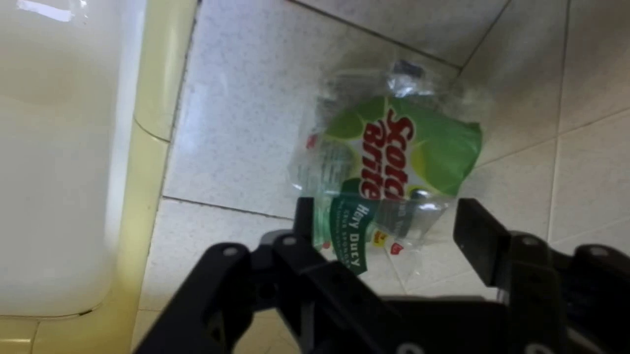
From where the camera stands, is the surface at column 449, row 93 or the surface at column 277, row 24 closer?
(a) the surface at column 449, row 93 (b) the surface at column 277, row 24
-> (b) the surface at column 277, row 24
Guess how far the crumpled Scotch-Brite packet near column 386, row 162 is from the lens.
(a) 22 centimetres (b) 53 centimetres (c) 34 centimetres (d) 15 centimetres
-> (d) 15 centimetres
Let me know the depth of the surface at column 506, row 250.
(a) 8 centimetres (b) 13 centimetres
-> (b) 13 centimetres
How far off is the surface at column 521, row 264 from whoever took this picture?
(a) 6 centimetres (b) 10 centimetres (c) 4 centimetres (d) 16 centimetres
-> (b) 10 centimetres
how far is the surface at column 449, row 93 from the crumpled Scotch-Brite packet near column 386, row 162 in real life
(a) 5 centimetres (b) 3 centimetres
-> (a) 5 centimetres
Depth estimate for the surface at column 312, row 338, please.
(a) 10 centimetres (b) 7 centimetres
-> (a) 10 centimetres
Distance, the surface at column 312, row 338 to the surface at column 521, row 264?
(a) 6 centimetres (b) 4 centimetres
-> (a) 6 centimetres
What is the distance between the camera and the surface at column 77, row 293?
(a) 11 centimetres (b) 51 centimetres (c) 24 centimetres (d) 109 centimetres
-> (c) 24 centimetres
